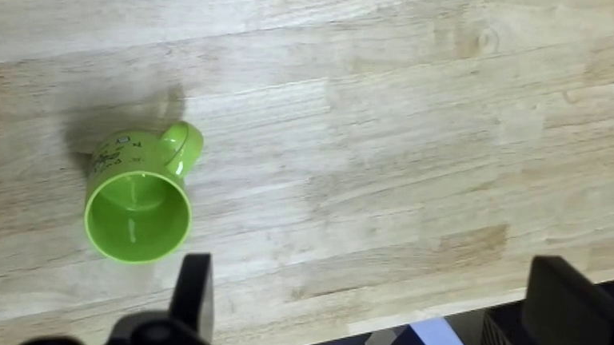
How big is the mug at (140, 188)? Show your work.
True size: about 11.6 cm
Edges: (130, 263), (149, 133)
Apparent size = sqrt((149 - 130)^2 + (263 - 133)^2) = 131 px
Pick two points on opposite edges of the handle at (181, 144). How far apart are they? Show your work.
True size: about 4.1 cm
Edges: (166, 167), (193, 126)
Apparent size = sqrt((193 - 166)^2 + (167 - 126)^2) = 49 px
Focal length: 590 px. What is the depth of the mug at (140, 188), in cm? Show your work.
Depth = focal length * true size / apparent size = 590 * 11.6 / 131 = 52.2 cm
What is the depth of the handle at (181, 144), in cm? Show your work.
Depth = focal length * true size / apparent size = 590 * 4.1 / 49 = 49.4 cm
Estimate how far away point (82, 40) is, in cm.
49.0
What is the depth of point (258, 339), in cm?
68.6
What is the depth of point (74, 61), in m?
0.496
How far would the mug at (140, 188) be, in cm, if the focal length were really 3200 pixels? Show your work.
Depth = focal length * true size / apparent size = 3200 * 11.6 / 131 = 283.4 cm
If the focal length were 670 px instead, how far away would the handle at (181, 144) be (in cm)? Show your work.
Depth = focal length * true size / apparent size = 670 * 4.1 / 49 = 56.1 cm
